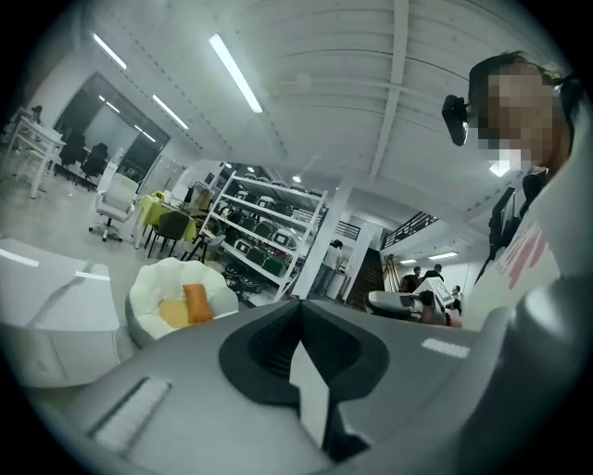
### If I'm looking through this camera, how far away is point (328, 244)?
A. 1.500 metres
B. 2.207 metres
B

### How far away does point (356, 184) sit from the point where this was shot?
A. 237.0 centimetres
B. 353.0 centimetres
A

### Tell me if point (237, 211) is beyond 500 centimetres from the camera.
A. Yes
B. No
B

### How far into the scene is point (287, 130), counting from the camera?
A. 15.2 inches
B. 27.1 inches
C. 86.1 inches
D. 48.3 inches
C

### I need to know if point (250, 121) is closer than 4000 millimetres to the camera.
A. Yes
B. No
A

